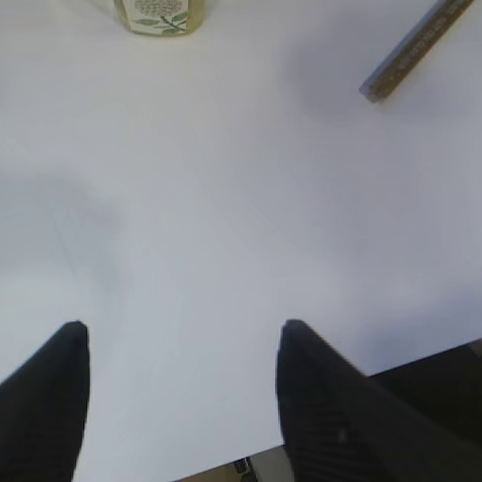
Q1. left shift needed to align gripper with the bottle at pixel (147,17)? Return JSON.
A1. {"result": true}

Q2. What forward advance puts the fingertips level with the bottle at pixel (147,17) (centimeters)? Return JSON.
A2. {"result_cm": 22.8}

